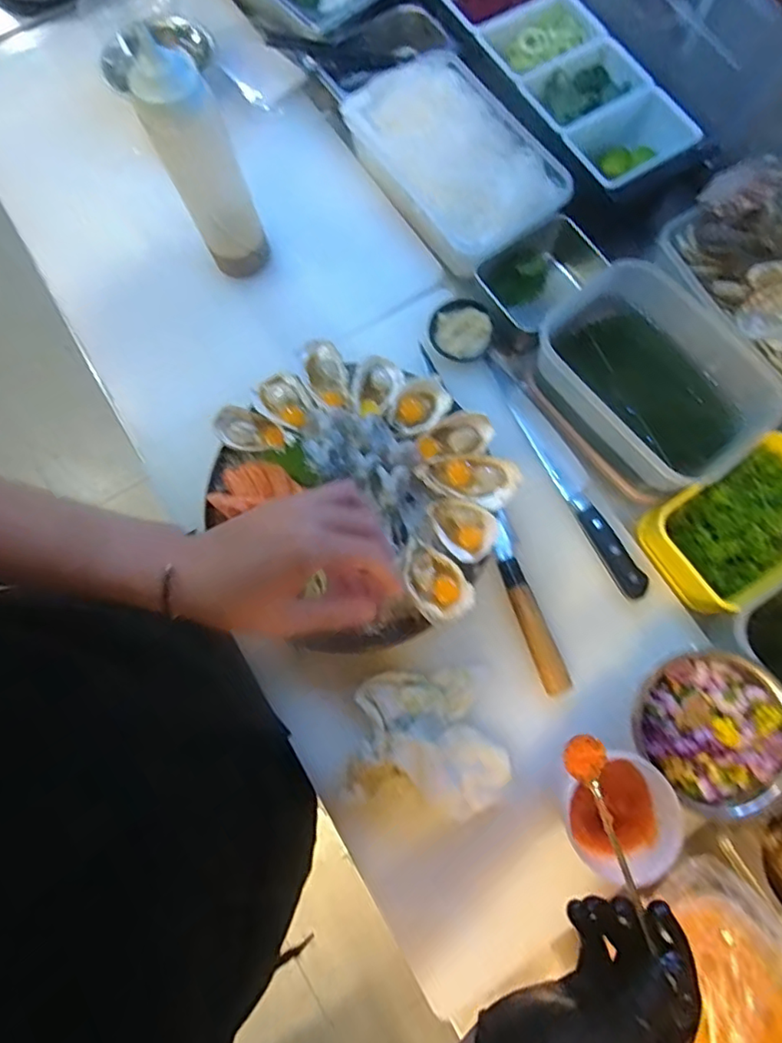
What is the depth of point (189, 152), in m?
0.535
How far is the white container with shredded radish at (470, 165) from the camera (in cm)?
67.8
